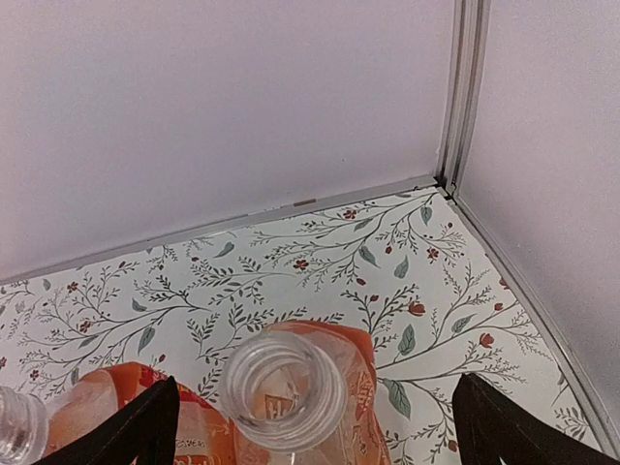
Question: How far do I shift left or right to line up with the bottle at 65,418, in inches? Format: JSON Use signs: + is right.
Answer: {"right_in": -4.6}

